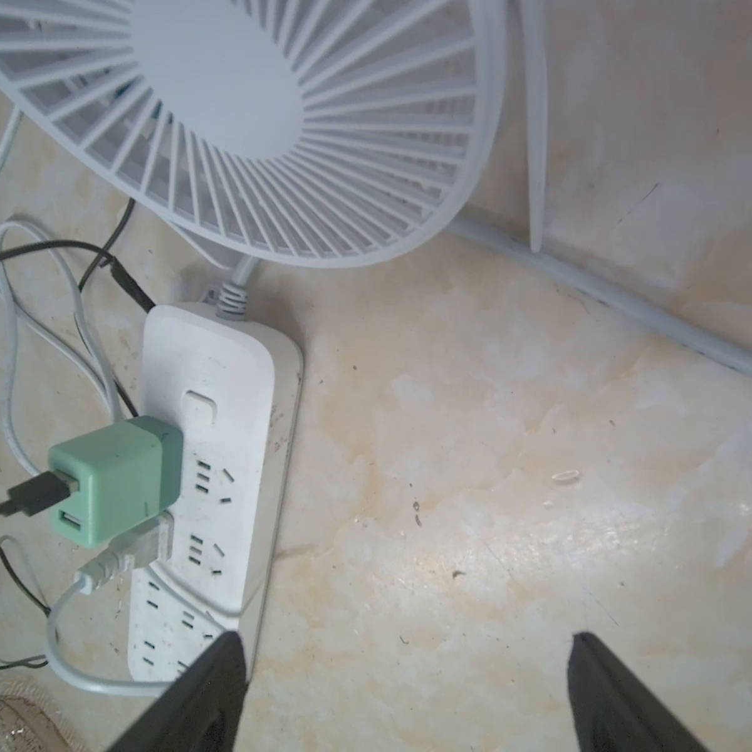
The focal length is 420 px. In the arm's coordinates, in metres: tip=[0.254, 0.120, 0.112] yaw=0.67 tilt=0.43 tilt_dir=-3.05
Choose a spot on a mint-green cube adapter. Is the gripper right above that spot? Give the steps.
Mint-green cube adapter: at (110, 478)
Going straight down, the gripper lands at: (493, 463)
Offset right in the image ~ -0.141 m
Offset up in the image ~ 0.001 m
Image right, in the arm's axes = (cos(yaw), sin(yaw)) = (cos(0.67), sin(0.67)) = (0.784, 0.621)
Image up, in the arm's axes = (-sin(yaw), cos(yaw)) = (-0.621, 0.784)
Move = offset right * image right + offset up * image up = -0.141 * (0.784, 0.621) + 0.001 * (-0.621, 0.784) = (-0.111, -0.087) m
Target = tip + move = (0.254, 0.120) + (-0.111, -0.087) = (0.143, 0.033) m
Length of the move = sqrt((-0.111)**2 + (-0.087)**2) = 0.141 m
Lined up (within 0.02 m)? 0.141 >= 0.02, so no
